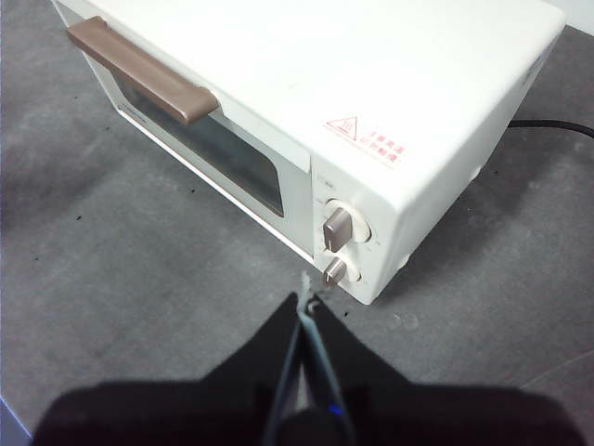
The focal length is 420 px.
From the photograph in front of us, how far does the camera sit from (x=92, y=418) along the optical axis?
0.05m

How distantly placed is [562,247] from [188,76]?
39.2 cm

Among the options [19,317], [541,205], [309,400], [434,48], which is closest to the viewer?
[309,400]

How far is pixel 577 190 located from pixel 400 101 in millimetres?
319

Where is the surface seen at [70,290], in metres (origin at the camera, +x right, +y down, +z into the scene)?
(-0.232, 0.068, 0.416)

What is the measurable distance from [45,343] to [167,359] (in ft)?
0.38

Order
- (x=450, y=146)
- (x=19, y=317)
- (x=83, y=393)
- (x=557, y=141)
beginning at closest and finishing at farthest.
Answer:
(x=83, y=393), (x=450, y=146), (x=19, y=317), (x=557, y=141)

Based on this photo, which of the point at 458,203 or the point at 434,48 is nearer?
the point at 434,48

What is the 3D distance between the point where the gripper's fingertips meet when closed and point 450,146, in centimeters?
15.4

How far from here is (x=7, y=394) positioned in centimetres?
37.1

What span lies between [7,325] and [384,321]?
0.36m

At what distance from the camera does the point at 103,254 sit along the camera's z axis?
1.427ft

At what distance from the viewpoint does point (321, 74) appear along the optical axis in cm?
26.9

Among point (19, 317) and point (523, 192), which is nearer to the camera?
point (19, 317)

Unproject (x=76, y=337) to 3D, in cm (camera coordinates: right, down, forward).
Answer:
(-21.4, 10.9, 39.4)

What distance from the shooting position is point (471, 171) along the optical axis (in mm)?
364

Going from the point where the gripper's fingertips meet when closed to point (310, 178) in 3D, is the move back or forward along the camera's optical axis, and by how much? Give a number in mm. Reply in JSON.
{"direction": "forward", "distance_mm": 136}

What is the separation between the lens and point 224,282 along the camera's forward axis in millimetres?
419

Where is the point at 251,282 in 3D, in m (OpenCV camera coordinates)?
(-0.054, 0.062, 0.419)

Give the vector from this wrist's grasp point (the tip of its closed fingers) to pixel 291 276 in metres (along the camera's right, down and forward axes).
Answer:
(-0.013, 0.030, 0.288)

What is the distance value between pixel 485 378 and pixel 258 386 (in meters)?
0.37

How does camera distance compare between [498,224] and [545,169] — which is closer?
[498,224]

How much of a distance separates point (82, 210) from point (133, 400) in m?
0.46

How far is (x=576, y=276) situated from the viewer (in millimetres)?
414

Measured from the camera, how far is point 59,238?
1.456 ft

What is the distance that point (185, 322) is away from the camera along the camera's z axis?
1.312 ft

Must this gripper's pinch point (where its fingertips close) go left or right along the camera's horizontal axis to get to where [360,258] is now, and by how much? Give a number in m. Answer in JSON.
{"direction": "right", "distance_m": 0.041}
